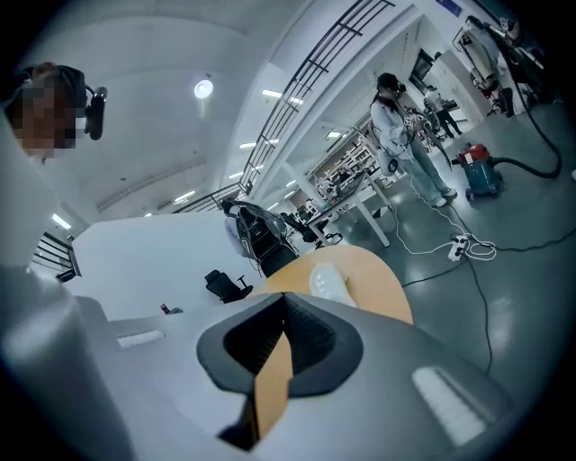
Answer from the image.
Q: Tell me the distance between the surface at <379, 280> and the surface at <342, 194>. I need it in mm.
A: Estimated: 1393mm.
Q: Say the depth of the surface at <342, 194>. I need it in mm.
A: Close to 1507mm.
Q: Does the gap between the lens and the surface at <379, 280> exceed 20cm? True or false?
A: true
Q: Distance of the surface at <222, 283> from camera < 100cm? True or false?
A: false
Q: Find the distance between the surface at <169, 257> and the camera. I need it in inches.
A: About 79.6in.
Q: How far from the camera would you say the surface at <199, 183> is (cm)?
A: Looks like 572.8cm.
